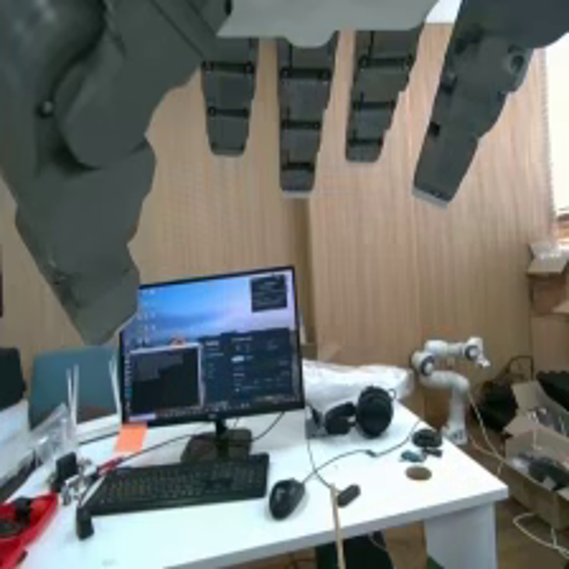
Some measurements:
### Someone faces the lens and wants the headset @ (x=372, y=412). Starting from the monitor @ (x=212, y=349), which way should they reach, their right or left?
left

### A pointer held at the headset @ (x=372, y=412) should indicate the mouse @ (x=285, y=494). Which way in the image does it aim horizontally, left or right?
left

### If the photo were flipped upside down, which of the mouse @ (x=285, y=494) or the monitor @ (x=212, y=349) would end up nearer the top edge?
the mouse

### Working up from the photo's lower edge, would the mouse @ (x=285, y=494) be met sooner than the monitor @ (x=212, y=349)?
yes

